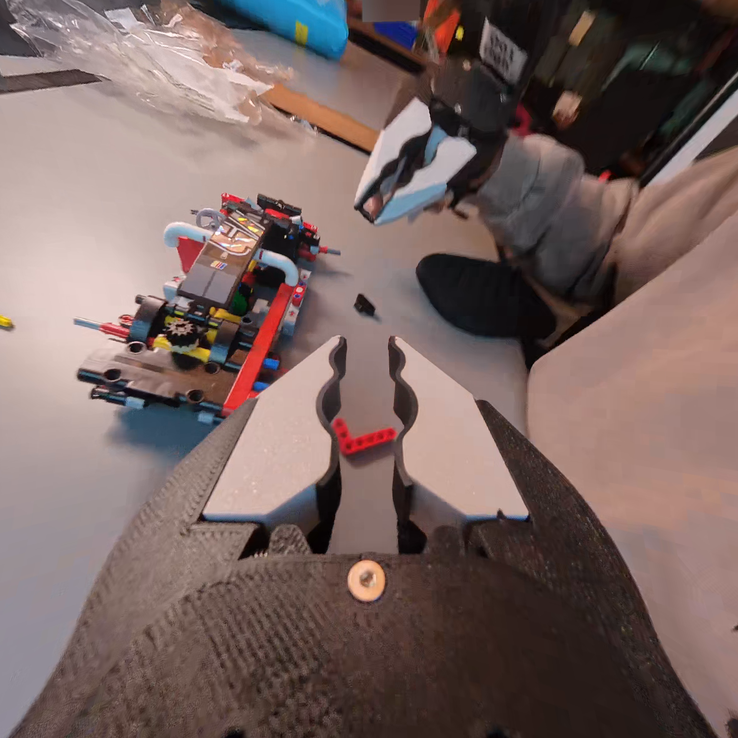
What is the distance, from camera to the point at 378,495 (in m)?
0.185

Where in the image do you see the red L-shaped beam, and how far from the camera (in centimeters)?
(361, 439), 19.6 centimeters

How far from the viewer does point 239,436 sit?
3.21 inches

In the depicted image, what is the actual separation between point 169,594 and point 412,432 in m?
0.059

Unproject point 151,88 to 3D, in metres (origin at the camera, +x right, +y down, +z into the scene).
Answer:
(-0.244, -0.316, 0.348)

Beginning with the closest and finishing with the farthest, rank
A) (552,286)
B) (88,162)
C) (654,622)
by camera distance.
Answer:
(654,622) < (88,162) < (552,286)

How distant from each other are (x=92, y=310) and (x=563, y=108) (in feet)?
16.919

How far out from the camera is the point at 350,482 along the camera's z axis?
184 mm

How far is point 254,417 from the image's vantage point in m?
0.088

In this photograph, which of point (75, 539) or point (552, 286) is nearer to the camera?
point (75, 539)

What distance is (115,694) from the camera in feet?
0.129

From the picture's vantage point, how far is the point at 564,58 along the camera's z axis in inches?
160.24

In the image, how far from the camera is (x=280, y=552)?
5.7 centimetres

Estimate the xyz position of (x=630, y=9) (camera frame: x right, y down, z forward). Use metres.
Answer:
(3.166, -4.357, 3.747)

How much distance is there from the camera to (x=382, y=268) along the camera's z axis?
34.5 centimetres

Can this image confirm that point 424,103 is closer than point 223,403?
No

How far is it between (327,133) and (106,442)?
62.6cm

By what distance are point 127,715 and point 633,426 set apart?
25.6 cm
